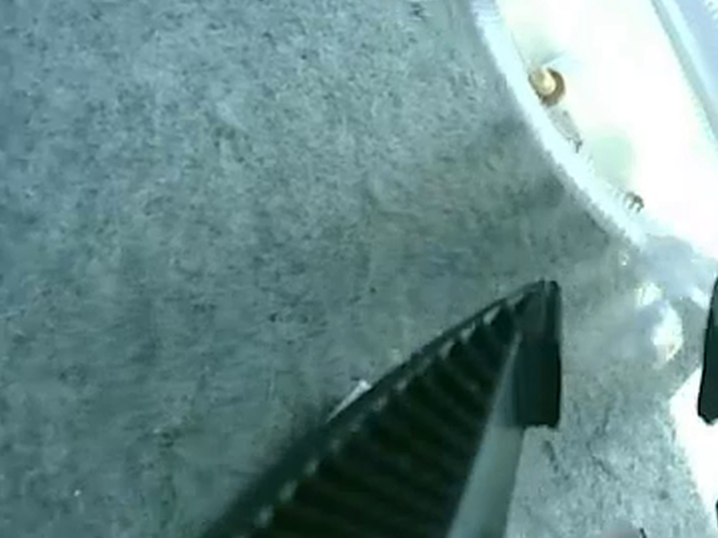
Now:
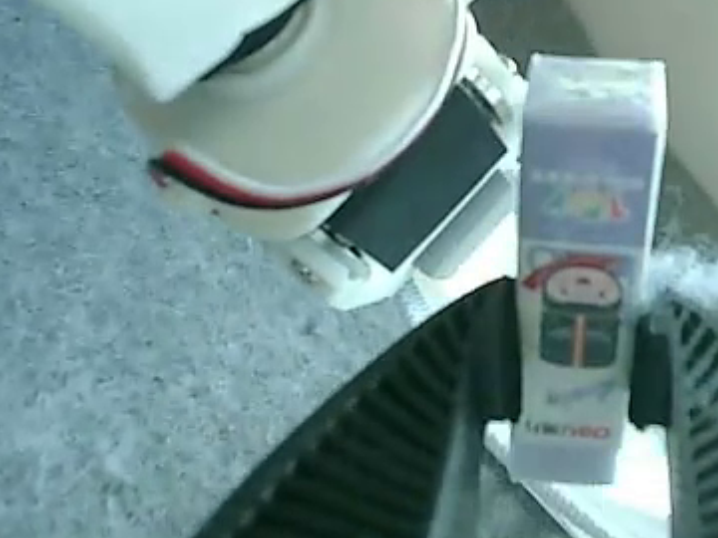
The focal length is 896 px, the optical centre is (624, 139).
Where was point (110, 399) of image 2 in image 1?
[222, 47]
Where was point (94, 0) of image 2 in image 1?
out of view
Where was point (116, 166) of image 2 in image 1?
out of view
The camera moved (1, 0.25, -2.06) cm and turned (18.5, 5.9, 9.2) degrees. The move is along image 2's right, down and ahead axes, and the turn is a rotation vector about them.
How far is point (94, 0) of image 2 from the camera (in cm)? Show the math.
Match in image 1: out of view, so can't triangulate
Depth ~ 9.7 cm
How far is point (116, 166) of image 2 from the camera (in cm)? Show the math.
Match in image 1: out of view, so can't triangulate
Depth ~ 39.8 cm
